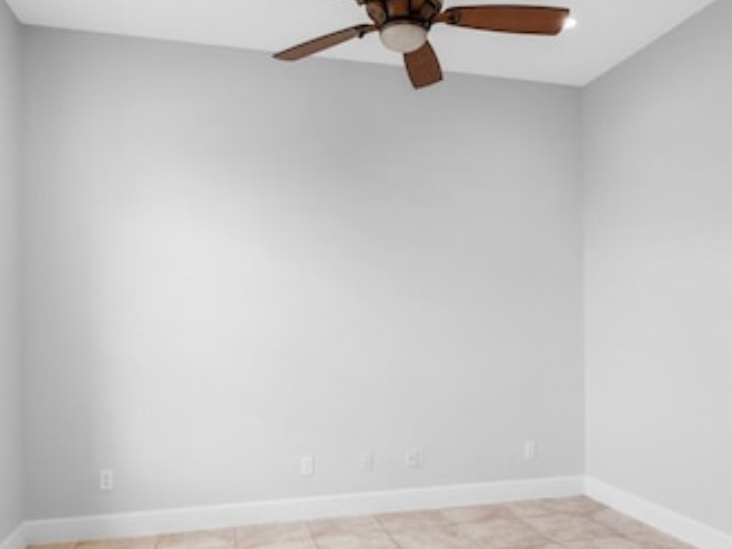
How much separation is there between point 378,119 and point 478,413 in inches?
87.3

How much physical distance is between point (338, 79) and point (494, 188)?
1356 mm

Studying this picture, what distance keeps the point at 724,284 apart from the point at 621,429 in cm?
129

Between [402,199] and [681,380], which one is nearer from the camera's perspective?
[681,380]

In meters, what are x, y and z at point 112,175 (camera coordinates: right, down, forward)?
(-1.57, -0.59, 3.62)

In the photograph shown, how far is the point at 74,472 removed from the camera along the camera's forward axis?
341cm

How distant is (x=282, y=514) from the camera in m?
3.68

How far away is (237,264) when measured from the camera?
3.76 metres

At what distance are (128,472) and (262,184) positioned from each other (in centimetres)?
202

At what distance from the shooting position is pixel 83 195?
11.7 feet

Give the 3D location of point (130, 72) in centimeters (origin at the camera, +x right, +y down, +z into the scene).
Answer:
(-146, -123, 369)

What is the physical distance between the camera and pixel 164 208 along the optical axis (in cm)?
368

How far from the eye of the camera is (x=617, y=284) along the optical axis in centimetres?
408

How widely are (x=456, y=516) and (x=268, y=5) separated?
11.1ft

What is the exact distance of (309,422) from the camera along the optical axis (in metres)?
3.78

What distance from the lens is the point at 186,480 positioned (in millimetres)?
3565

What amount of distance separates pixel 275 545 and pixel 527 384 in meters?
2.14

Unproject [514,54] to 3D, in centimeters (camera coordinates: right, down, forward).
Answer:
(99, -144, 396)

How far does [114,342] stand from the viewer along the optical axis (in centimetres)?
354

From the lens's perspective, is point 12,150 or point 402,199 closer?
point 12,150

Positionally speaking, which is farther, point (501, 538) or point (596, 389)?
point (596, 389)
